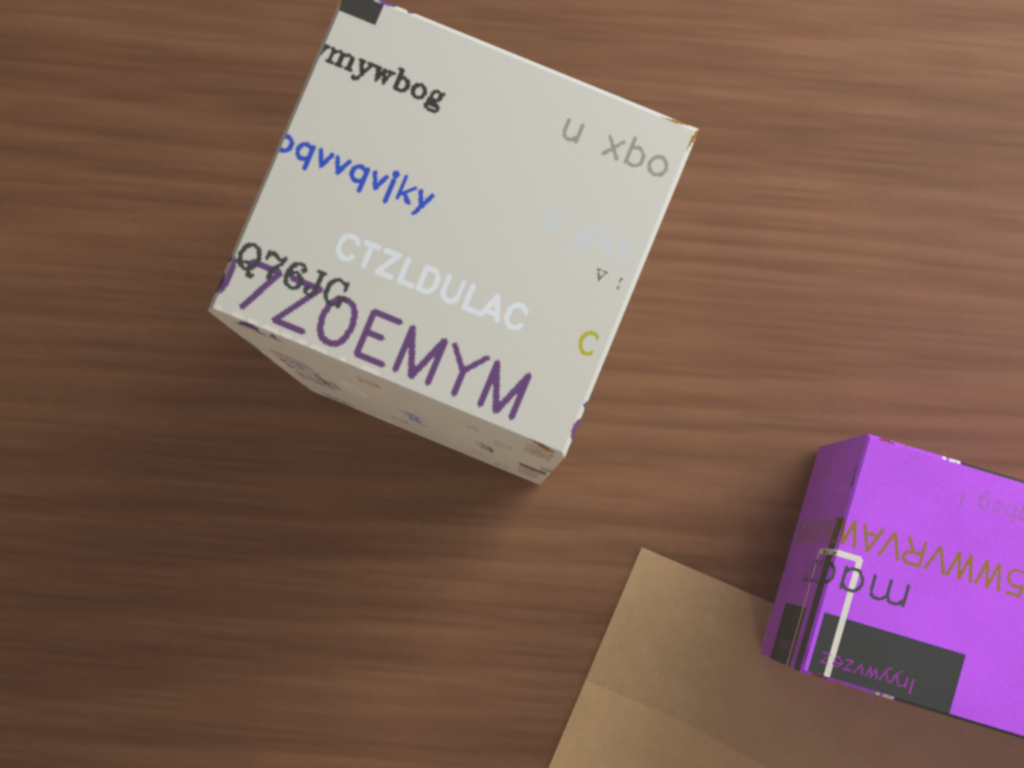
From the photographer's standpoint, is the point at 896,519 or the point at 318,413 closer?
the point at 896,519

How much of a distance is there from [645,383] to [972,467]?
0.371ft

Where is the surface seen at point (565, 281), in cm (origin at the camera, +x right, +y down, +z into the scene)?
(1.0, -1.9, 37.3)

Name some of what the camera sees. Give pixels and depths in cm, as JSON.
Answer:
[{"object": "box", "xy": [450, 235], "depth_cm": 37.4}]

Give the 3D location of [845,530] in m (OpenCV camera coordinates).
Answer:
(0.085, 0.037, 0.502)

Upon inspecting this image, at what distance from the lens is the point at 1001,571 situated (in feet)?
1.64

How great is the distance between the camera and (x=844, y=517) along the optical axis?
502 millimetres

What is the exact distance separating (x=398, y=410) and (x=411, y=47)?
11.5 centimetres

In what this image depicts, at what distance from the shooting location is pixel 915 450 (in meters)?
0.50

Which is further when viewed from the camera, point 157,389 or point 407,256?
point 157,389

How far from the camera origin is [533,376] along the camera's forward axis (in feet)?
1.22

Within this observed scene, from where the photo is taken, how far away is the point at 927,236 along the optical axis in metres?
0.59

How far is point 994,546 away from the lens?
1.646 ft

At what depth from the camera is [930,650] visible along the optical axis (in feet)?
1.64

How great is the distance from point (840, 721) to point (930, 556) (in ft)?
0.30

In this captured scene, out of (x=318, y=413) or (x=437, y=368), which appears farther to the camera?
(x=318, y=413)

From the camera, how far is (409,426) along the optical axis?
54.2 centimetres

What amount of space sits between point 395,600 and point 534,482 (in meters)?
0.05
